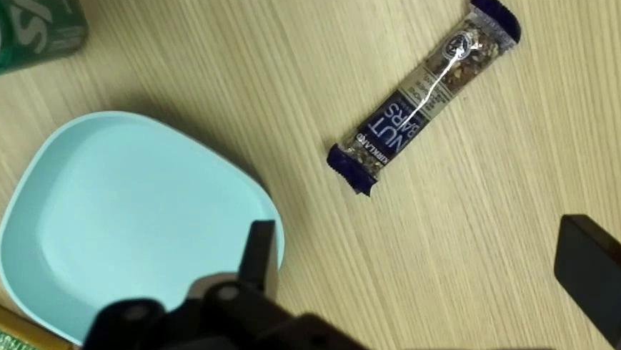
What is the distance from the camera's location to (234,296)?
0.110 meters

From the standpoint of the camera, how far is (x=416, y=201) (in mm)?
401

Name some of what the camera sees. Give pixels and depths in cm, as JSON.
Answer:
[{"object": "green Sprite can", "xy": [29, 24], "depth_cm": 28.0}, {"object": "light blue tray", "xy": [121, 207], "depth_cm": 39.6}]

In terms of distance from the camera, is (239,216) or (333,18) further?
(239,216)

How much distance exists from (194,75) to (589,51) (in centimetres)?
28.1

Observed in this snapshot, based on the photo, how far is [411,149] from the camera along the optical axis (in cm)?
38.8

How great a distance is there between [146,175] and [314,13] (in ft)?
0.554

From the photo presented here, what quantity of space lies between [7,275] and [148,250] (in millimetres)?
98

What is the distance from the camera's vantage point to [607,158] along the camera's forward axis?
1.291ft

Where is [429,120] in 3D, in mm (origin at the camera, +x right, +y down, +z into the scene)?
(84, -39, 370)

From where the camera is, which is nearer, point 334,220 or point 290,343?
point 290,343

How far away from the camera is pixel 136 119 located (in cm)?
34.8

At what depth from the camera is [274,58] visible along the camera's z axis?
1.201 ft

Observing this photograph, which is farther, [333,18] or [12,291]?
[12,291]

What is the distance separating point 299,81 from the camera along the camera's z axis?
371mm

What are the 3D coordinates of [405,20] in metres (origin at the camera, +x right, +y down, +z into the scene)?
(0.066, -0.106, 0.359)

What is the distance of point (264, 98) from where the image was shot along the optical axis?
1.228ft

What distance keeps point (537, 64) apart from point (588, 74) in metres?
0.039
